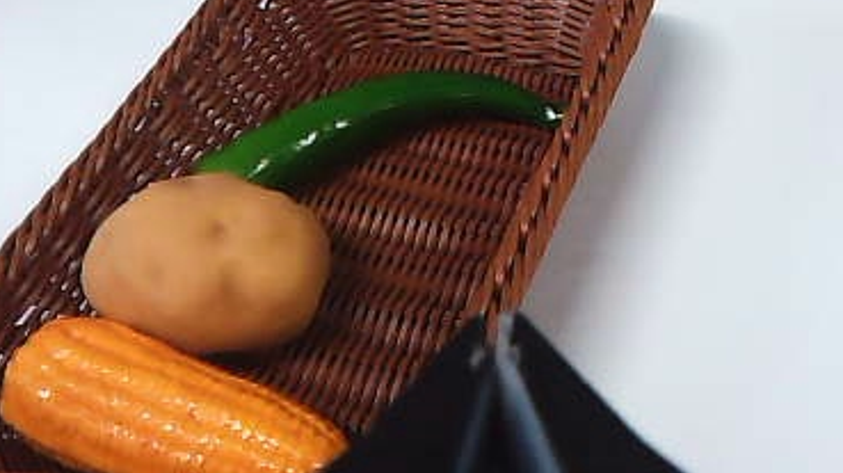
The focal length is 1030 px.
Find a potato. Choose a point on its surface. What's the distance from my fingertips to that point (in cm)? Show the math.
Where the fingertips would meet: at (506, 390), depth ≈ 12.3 cm
Potato: at (213, 261), depth ≈ 34.3 cm
Forward = object depth - fingertip depth = 34.3 - 12.3 = 22.0 cm
Right of the fingertips ≈ -9.6 cm
Down from the fingertips ≈ 1.0 cm
Distance = sqrt(forward^2 + right^2 + down^2) = sqrt(22.0^2 + (-9.6)^2 + 1.0^2) = 24.0 cm
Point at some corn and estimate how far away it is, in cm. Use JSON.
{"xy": [106, 398], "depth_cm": 32.7}
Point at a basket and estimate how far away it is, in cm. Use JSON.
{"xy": [442, 220], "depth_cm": 41.5}
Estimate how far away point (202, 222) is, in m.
0.352
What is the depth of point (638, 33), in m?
0.402
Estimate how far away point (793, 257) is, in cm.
39.0
